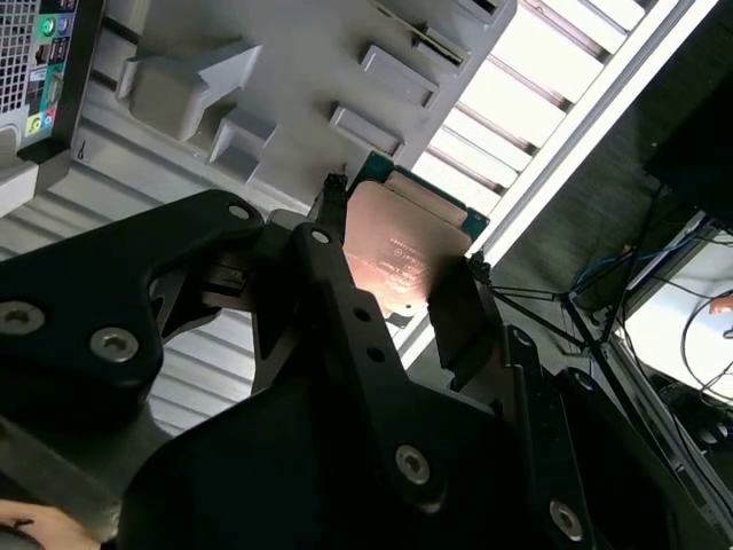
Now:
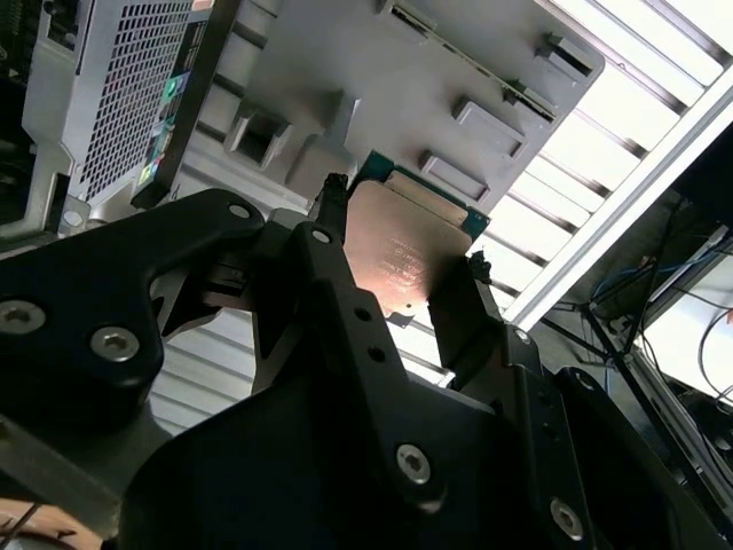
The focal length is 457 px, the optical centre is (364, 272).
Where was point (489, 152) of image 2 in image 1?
[403, 105]
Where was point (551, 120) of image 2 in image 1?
[458, 64]
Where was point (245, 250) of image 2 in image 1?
on the gripper
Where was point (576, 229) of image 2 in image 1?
[504, 190]
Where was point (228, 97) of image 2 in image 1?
[121, 43]
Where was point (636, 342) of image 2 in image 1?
[617, 332]
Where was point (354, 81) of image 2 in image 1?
[254, 27]
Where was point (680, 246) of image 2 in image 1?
[660, 234]
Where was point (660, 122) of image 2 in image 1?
[583, 71]
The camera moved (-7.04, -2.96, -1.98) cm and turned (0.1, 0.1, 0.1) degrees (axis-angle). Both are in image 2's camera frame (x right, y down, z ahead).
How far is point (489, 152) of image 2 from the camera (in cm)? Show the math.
Same point in image 1: (403, 105)
Lens distortion: small
With the camera's turn undone = (403, 105) rotated by (-0.1, -0.1, -0.1) degrees = (402, 106)
Parallax in x = 402 - 489 = -87 px
Pixels from centre = 402 - 364 = 38 px
Depth = (focal length · move right - pixels from centre · move ahead) / parallax = (457 · (-7.04) - 38 · (-1.98)) / (-87) = (-3217.28 - (-75.24)) / (-87) = -3142.04 / (-87) = 36.1 cm
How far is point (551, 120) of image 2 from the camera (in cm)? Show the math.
Same point in image 1: (458, 64)
Lens distortion: small
With the camera's turn undone = (458, 64) rotated by (-0.1, -0.1, -0.1) degrees = (457, 65)
Parallax in x = 457 - 551 = -94 px
Pixels from centre = 457 - 364 = 93 px
Depth = (focal length · move right - pixels from centre · move ahead) / parallax = (457 · (-7.04) - 93 · (-1.98)) / (-94) = (-3217.28 - (-184.14)) / (-94) = -3033.14 / (-94) = 32.3 cm
